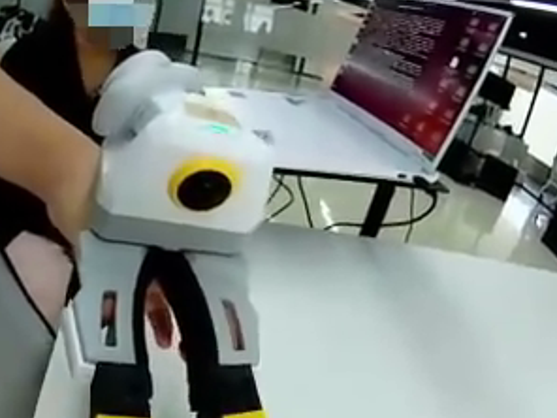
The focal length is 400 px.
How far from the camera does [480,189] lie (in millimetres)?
4728

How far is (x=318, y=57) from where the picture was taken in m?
5.37

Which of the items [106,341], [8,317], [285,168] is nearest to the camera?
[106,341]

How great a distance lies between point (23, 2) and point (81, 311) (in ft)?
18.96

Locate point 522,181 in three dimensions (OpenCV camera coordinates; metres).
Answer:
(3.423, -0.539, 4.831)

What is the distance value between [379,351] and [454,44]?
408mm

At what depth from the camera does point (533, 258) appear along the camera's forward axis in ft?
11.10

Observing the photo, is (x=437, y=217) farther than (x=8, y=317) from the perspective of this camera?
Yes

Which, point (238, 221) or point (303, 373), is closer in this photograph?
point (238, 221)

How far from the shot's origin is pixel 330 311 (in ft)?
1.44

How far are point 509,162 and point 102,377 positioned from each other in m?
5.65

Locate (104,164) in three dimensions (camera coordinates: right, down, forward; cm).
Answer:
(-7.1, -2.1, 15.6)

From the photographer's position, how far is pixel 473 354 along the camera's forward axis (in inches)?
17.20

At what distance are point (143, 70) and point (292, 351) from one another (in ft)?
0.96

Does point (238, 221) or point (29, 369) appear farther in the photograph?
point (29, 369)

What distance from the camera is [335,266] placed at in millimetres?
535

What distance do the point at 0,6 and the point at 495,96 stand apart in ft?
20.96

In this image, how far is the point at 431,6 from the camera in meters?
0.53

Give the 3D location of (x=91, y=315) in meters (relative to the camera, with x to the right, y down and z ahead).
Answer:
(-0.075, 0.042, 0.143)

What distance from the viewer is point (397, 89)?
22.54 inches

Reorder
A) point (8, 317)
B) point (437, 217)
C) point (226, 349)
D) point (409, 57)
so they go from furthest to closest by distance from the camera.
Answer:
1. point (437, 217)
2. point (409, 57)
3. point (8, 317)
4. point (226, 349)

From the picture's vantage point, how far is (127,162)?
14.6 centimetres

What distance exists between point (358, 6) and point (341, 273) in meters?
5.67
